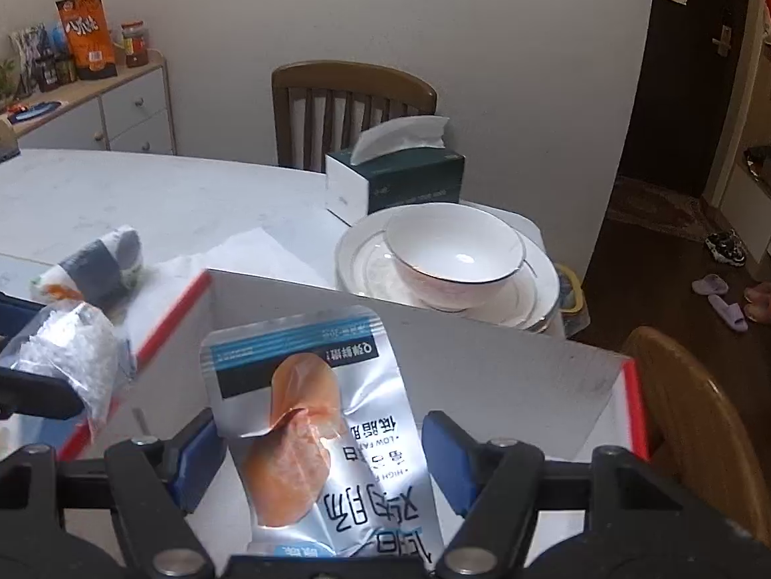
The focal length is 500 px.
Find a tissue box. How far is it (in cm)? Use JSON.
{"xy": [421, 174], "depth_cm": 54.4}
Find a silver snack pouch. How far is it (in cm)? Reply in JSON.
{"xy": [306, 394], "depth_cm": 15.0}
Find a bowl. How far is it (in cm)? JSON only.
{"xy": [454, 253], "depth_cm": 42.0}
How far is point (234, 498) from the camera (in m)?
0.306
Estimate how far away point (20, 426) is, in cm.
34.1
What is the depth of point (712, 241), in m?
1.961
